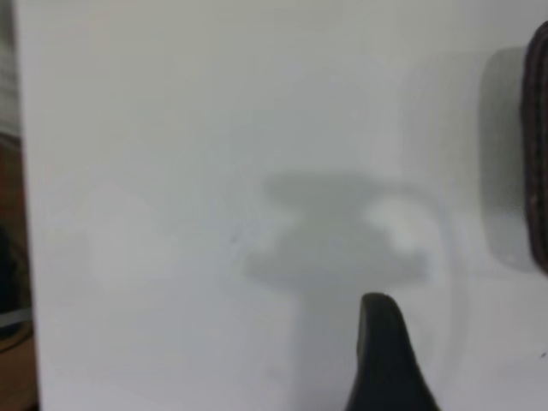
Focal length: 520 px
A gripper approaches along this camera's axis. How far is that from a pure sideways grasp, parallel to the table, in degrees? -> around 82°
